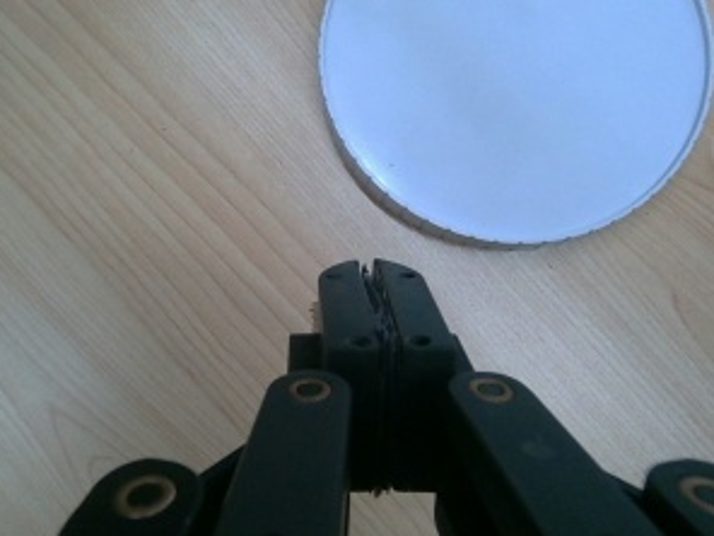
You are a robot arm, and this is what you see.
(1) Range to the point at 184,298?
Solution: Its depth is about 23.0 centimetres.
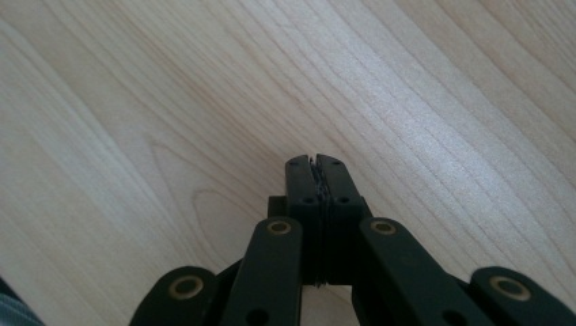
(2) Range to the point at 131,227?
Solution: Its depth is about 13.0 centimetres.
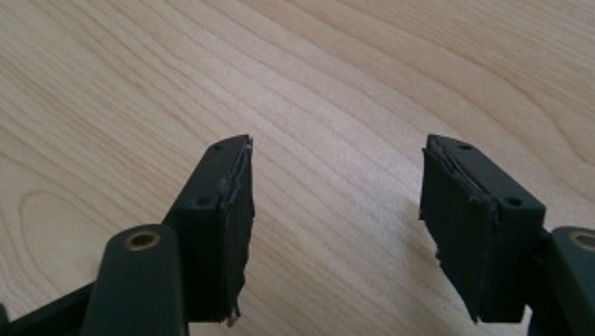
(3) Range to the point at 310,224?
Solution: Its depth is about 13.2 centimetres.
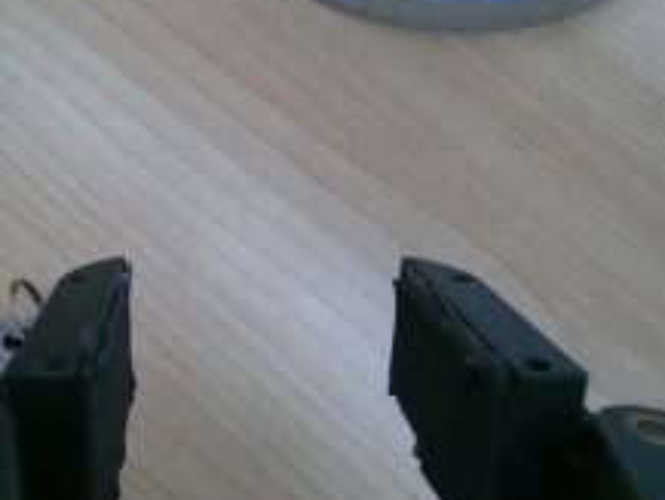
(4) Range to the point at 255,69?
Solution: Its depth is about 20.5 centimetres.
